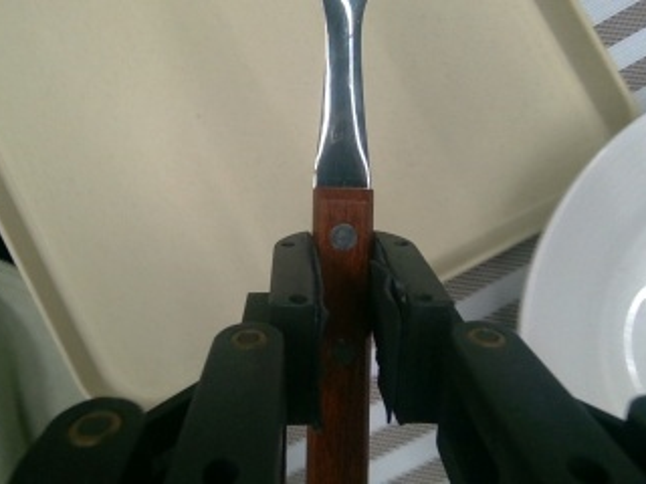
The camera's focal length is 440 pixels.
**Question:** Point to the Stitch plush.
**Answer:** not found

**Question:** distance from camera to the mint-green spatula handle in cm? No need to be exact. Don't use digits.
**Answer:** mint-green spatula handle not visible

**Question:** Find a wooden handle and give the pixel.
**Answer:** [340, 214]

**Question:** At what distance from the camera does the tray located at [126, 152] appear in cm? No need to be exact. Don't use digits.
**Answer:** twenty centimetres

